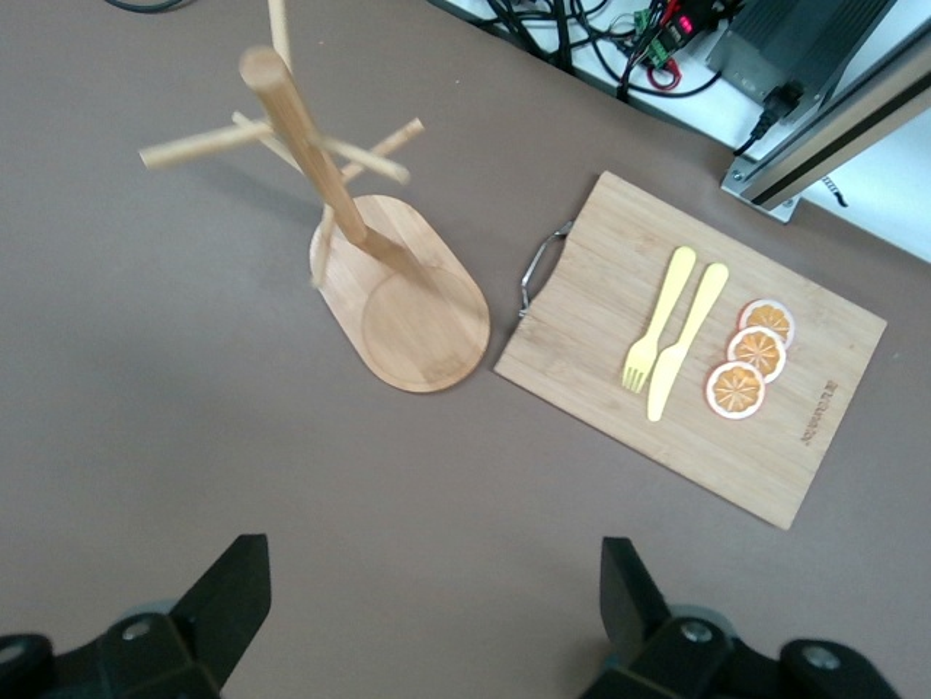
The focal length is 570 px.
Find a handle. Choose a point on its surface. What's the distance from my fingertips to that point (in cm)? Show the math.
Where the fingertips would meet: at (434, 569), depth ≈ 16.4 cm
Handle: at (684, 258), depth ≈ 56.5 cm
Ahead = object depth − fingertip depth = 56.5 − 16.4 = 40.1 cm
Right of the fingertips ≈ 22.6 cm
Down from the fingertips ≈ -16.0 cm
Straight-line distance = √(ahead² + right² + down²) = √(40.1² + 22.6² + (-16.0)²) = 48.7 cm
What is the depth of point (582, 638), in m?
0.55
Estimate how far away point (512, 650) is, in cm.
54.6
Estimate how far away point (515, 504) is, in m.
0.56
